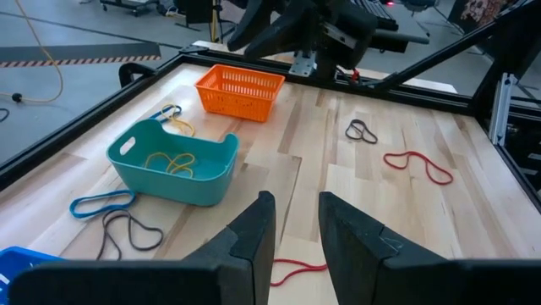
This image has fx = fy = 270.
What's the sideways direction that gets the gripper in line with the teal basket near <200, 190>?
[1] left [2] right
[1] left
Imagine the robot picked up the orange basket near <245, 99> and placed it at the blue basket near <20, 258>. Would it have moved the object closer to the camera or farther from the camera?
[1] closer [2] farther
[1] closer
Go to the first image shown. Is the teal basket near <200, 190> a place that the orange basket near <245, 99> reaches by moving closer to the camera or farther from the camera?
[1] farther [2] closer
[2] closer
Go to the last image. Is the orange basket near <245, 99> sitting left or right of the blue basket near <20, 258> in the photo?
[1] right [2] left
[1] right
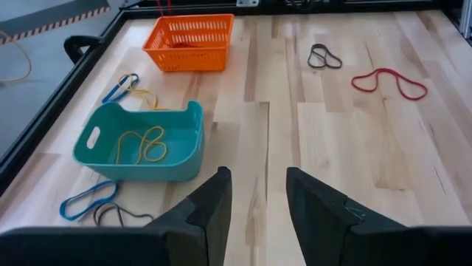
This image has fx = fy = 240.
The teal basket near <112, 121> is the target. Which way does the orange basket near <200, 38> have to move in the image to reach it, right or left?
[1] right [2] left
[2] left
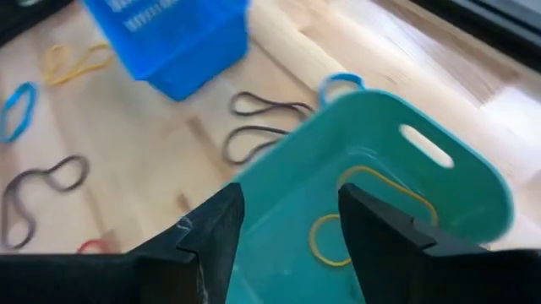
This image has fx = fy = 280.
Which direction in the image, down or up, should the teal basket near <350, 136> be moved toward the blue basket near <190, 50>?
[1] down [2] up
[2] up
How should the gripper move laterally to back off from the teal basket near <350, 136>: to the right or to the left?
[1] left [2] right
[1] left
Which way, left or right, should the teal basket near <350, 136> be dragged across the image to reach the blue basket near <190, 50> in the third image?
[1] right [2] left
[2] left
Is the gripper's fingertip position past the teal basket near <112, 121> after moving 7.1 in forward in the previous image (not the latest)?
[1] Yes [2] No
[2] No
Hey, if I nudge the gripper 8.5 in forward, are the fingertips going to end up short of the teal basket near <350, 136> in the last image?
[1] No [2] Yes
[1] No
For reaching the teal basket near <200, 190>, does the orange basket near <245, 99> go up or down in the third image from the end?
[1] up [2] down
[2] down
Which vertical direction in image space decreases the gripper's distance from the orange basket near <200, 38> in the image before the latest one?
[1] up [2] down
[1] up
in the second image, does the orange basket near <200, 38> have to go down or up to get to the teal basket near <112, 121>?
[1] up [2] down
[2] down
